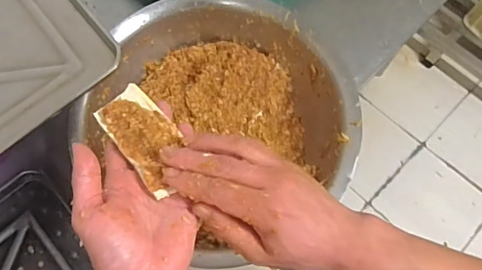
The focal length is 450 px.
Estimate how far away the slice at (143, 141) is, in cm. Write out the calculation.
Endpoints: (107, 103), (174, 192)
True span: about 10.9 cm
Span in pixels = sqrt((174 - 107)^2 + (192 - 103)^2) = 111 px
Depth = focal length * true span / span in pixels = 450 * 10.9 / 111 = 44.2 cm
